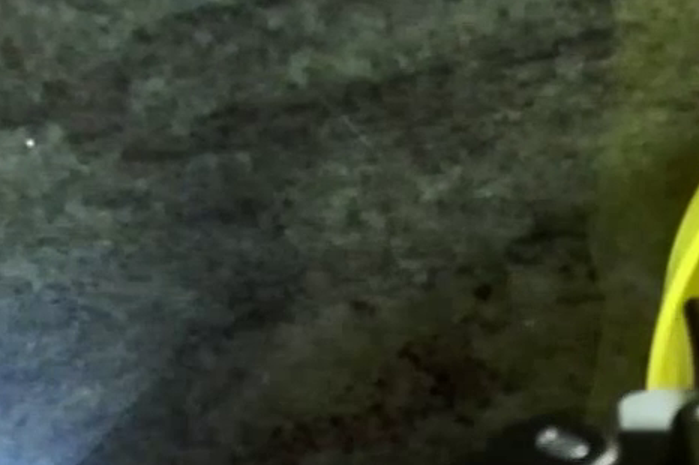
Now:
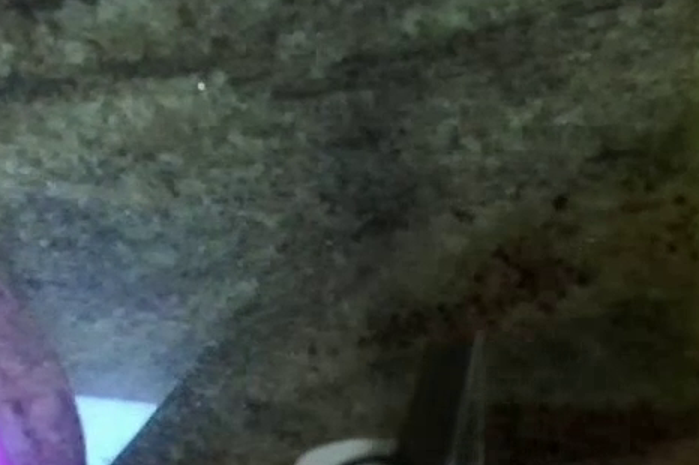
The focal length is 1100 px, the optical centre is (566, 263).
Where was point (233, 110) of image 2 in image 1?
[71, 173]
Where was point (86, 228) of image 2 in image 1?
out of view
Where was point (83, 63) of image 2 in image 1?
out of view
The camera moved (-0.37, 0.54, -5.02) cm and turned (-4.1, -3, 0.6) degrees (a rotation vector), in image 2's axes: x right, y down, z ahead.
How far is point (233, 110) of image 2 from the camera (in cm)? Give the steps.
Same point in image 1: (71, 173)
Lens distortion: small
Without the rotation = (71, 173) rotated by (4.1, 3, -0.6) degrees = (134, 101)
Disparity in x = 134 - 233 = -99 px
Pixels from centre = 134 - 566 = -432 px
Depth = (focal length * move right - pixels from centre * move ahead) / disparity = (1100 * (-0.37) - (-432) * (-5.02)) / (-99) = (-407 - 2168.64) / (-99) = -2575.64 / (-99) = 26.0 cm
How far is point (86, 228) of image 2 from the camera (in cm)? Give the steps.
Same point in image 1: out of view, so can't triangulate
Depth by eye: about 27.4 cm
